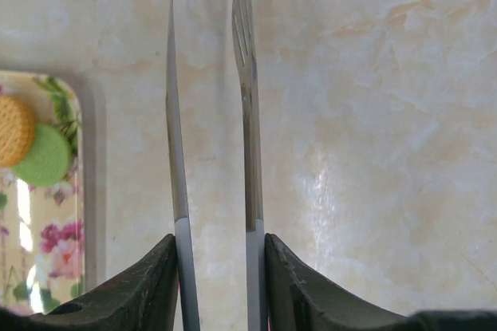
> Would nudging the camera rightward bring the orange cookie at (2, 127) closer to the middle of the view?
no
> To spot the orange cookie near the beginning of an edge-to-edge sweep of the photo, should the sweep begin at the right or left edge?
left
